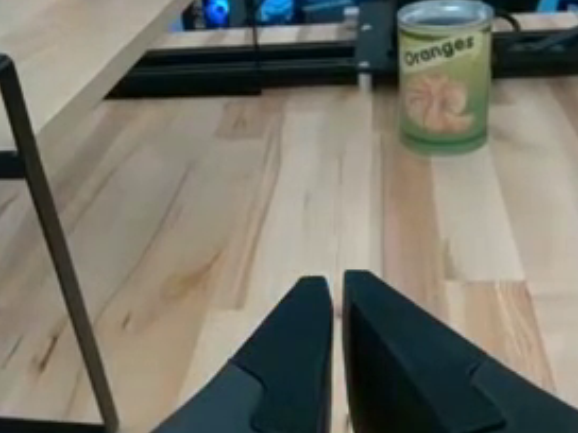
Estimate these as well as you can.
Give me the range from the camera to point [266, 90]. In centimeters, please.
Point [266, 90] lies at roughly 64.7 cm from the camera.
What is the true 3D distance from point [385, 79] to point [58, 132] in centimeters?
The distance separating point [385, 79] and point [58, 132] is roughly 43.1 cm.
Can you tell how much farther the camera is from point [134, 90] than from point [62, 107] in centimeters?
Behind point [62, 107], at a greater camera distance, sits point [134, 90], by 39.6 cm.
